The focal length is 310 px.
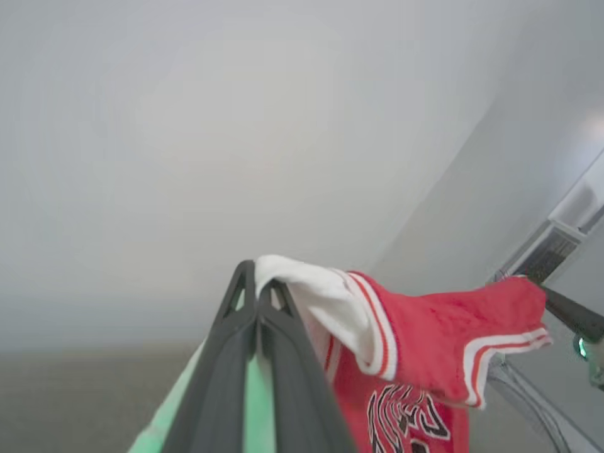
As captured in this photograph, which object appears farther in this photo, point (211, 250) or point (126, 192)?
point (211, 250)

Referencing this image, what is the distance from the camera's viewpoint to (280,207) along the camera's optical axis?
50.2 centimetres

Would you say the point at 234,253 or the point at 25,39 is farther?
the point at 234,253

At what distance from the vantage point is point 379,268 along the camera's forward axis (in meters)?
0.773

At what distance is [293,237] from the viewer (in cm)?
55.5

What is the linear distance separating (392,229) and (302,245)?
9.39 inches

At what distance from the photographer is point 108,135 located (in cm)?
30.3

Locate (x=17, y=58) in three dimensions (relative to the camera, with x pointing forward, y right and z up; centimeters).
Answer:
(22.8, -23.7, 14.3)

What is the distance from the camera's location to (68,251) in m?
0.359

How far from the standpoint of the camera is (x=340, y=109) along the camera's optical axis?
1.482 feet

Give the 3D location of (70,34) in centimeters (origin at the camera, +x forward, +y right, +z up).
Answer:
(24.0, -19.6, 16.5)

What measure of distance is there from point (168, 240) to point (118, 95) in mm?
206

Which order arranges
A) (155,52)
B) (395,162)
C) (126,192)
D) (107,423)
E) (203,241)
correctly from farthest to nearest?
(395,162) > (203,241) > (126,192) > (155,52) > (107,423)

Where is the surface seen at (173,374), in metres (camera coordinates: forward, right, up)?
(0.301, -0.133, -0.155)

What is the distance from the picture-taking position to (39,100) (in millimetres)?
254

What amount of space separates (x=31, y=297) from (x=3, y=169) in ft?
0.605

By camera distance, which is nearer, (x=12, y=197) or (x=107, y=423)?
(x=107, y=423)

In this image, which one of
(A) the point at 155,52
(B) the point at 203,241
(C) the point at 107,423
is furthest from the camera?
(B) the point at 203,241

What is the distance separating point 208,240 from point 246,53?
0.853 ft

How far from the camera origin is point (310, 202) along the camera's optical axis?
1.738ft

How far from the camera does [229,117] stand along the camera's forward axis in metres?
0.366

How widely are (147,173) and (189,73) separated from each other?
0.412 feet

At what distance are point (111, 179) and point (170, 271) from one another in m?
0.173
